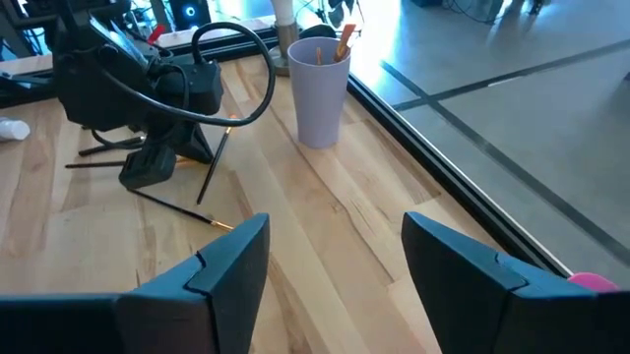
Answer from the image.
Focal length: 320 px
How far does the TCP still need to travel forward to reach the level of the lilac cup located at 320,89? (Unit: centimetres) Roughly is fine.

29 cm

